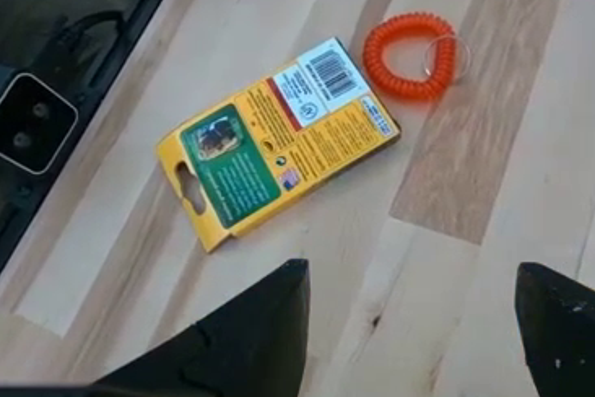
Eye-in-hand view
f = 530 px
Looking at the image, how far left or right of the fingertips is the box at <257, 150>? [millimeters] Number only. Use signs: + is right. -65
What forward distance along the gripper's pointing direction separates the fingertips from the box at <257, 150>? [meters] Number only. 0.162
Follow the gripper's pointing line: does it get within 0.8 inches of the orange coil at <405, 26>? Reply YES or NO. NO.
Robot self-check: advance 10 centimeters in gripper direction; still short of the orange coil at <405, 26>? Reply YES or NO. YES.
